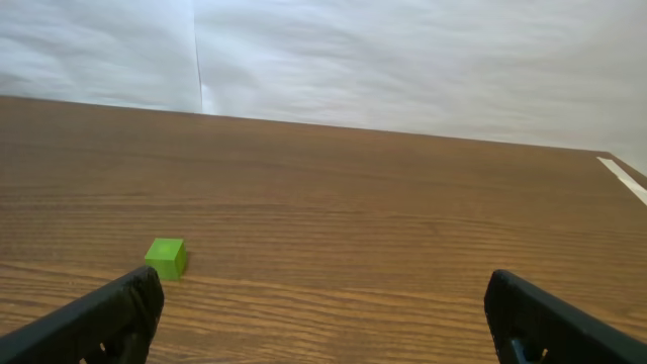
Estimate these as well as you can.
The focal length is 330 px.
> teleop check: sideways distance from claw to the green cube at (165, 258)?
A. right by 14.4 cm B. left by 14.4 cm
B. left by 14.4 cm
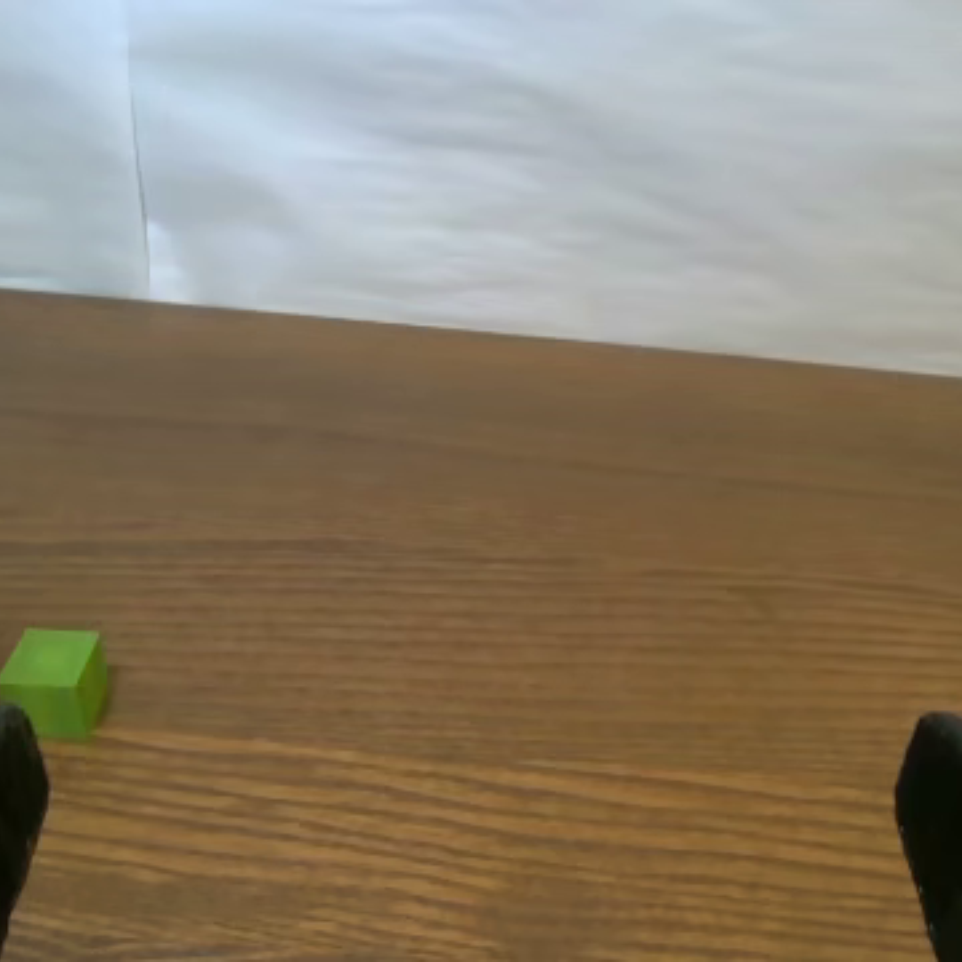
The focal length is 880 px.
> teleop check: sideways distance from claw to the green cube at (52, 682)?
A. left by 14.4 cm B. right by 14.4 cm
A. left by 14.4 cm
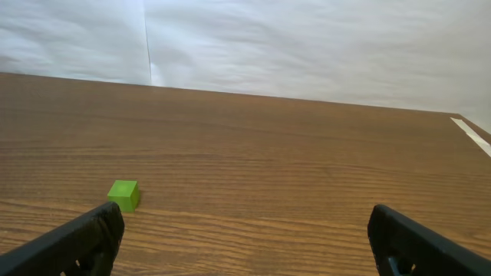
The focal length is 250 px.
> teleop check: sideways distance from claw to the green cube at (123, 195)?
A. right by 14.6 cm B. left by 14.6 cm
B. left by 14.6 cm
